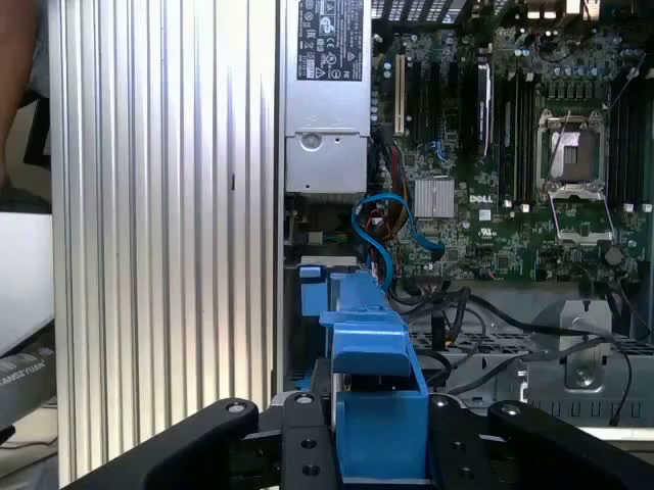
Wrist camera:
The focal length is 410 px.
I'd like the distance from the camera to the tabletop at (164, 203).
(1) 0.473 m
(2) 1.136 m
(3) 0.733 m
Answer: (1) 0.473 m
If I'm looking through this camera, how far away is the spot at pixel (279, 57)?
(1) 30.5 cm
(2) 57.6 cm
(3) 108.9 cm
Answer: (1) 30.5 cm
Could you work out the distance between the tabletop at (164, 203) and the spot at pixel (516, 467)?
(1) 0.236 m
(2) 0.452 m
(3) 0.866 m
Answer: (2) 0.452 m
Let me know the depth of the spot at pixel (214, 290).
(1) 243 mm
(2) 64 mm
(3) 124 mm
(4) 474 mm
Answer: (4) 474 mm
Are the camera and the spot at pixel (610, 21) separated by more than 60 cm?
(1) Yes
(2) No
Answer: (2) No
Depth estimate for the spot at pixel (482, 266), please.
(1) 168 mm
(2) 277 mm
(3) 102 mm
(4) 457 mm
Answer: (4) 457 mm
